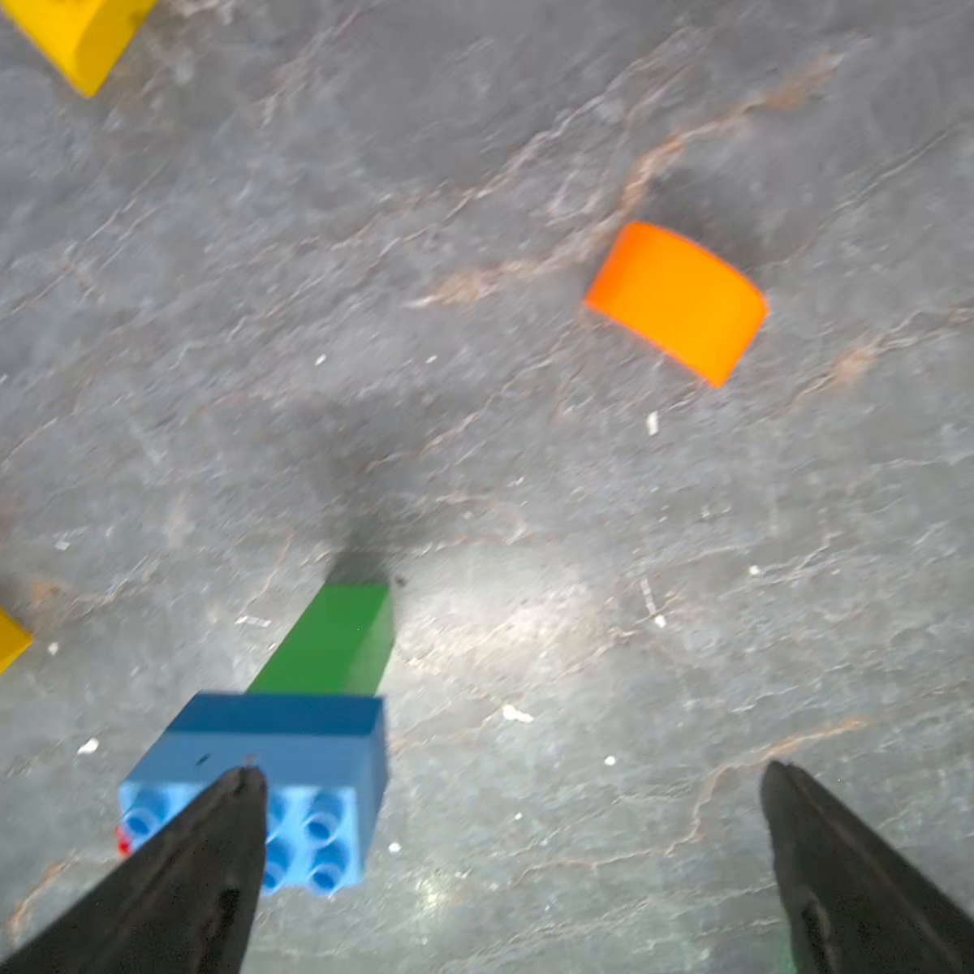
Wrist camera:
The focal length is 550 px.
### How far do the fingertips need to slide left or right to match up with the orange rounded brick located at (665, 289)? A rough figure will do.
0.05 m to the right.

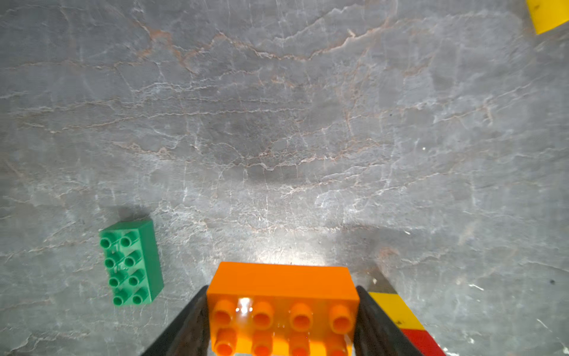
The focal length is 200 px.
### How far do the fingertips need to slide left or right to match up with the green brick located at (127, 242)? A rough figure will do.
0.12 m to the left.

